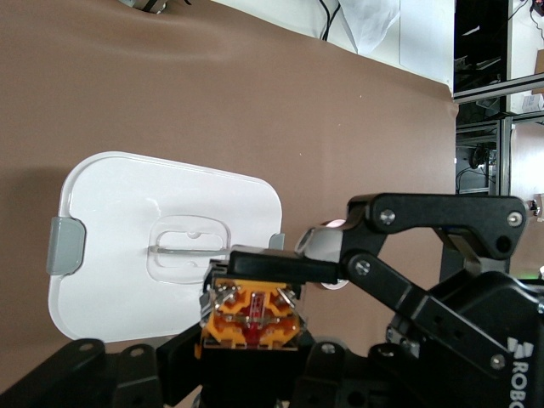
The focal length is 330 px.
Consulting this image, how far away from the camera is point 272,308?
0.111 m

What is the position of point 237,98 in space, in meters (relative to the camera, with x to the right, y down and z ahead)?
(-0.077, -0.227, 0.683)

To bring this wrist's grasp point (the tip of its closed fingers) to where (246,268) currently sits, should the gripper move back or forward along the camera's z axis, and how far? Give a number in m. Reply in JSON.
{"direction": "back", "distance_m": 0.054}

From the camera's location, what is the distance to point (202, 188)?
1.572ft

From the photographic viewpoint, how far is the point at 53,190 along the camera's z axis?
1.608ft

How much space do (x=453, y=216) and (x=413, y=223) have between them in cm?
1.5

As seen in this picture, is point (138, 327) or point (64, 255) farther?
point (138, 327)

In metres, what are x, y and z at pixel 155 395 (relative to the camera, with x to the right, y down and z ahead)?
(-0.032, 0.051, 0.089)

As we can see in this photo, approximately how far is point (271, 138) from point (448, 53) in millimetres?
959

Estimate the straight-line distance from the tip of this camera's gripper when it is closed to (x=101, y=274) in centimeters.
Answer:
30.6

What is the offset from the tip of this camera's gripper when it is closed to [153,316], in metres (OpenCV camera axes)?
(-0.152, 0.083, 0.274)

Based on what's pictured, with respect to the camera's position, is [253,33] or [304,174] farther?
[304,174]

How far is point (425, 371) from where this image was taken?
3.99 inches

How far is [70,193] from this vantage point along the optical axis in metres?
0.375

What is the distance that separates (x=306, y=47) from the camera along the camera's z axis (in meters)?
0.798

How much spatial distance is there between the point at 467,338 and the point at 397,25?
3.843ft

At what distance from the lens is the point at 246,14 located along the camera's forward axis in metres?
0.687

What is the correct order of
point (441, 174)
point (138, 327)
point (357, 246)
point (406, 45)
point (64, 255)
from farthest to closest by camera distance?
point (441, 174) > point (406, 45) > point (138, 327) > point (64, 255) > point (357, 246)

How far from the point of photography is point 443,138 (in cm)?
125.1

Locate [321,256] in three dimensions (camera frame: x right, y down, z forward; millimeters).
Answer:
(16, 17, 114)

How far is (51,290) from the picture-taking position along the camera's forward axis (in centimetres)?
37.3

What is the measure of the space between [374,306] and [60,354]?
3.322 ft

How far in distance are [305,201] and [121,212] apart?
48.5 centimetres

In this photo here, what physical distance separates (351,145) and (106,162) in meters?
0.675

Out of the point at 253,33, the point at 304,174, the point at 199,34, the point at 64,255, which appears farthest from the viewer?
the point at 304,174

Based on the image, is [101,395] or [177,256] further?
[177,256]

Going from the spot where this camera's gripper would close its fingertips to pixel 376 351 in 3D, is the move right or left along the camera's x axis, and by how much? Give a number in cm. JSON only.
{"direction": "right", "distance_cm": 4.5}
